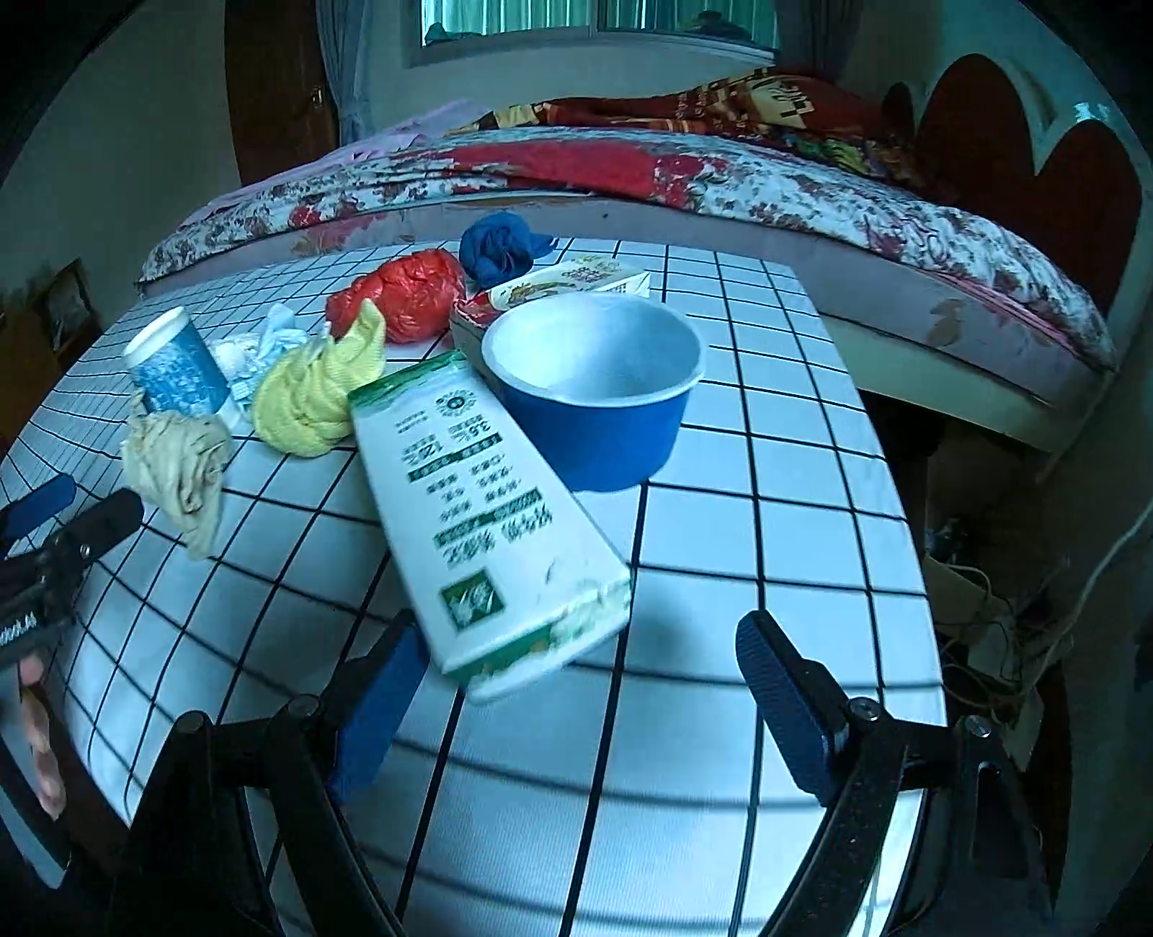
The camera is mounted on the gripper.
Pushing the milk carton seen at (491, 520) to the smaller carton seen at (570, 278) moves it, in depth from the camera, farther
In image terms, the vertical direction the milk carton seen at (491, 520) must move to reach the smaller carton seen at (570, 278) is up.
